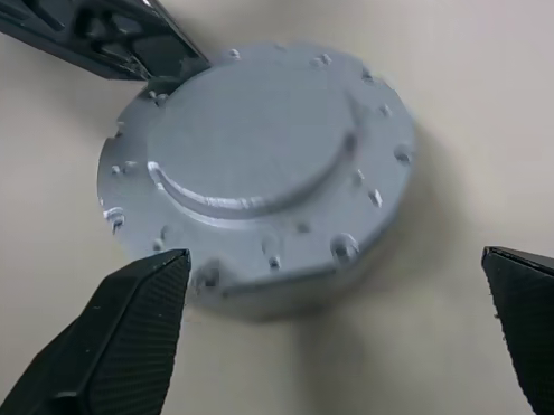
### What is the distance between the camera and the lid seen at (246,148)?
Around 12.5 centimeters.

### What is the distance between the point at (390,98) and the lid seen at (246,148), measured point to point?
Around 5.0 centimeters.

### Please report the distance between the lens and the motor housing seen at (302,281).
Around 11.7 centimeters.

